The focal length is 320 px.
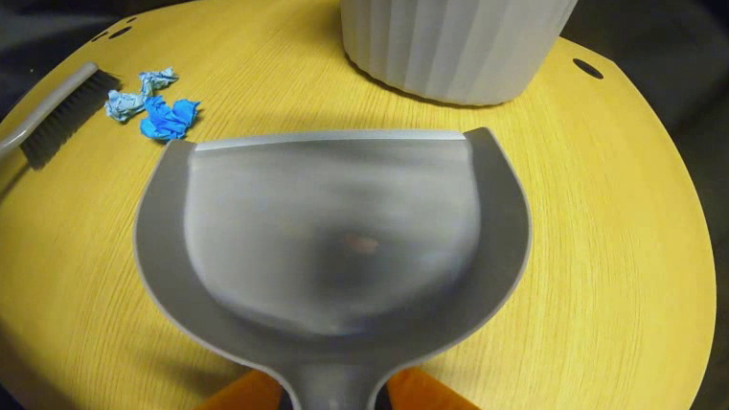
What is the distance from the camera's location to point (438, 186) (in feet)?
0.584

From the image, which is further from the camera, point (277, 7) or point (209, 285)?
point (277, 7)

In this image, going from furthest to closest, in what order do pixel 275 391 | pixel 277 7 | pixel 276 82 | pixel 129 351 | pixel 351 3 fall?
pixel 277 7
pixel 276 82
pixel 351 3
pixel 129 351
pixel 275 391

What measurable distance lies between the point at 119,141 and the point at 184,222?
14.0 cm

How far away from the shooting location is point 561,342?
0.468 feet

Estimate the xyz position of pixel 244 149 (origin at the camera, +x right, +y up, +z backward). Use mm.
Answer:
(-74, 40, -178)

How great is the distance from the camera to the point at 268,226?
15.9 cm

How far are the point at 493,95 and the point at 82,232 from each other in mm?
341

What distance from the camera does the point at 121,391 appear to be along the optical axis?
10.0cm

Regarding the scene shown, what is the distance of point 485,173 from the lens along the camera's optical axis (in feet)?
0.576

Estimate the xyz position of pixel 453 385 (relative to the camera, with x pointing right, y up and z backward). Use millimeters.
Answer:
(50, -105, -129)

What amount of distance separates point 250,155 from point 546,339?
8.78 inches

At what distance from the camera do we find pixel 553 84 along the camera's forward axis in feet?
0.935

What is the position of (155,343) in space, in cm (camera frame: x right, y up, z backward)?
(-11.3, -8.5, -12.2)

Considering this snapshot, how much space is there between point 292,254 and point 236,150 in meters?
0.084

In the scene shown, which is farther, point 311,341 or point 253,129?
point 253,129

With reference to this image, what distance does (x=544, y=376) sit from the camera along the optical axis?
0.430 ft

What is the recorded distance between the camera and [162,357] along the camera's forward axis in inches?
4.67

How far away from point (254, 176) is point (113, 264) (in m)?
0.116

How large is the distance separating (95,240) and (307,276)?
157 mm

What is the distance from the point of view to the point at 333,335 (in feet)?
0.433

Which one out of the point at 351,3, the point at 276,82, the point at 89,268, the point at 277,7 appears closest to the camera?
the point at 89,268

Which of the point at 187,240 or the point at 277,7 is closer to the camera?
the point at 187,240
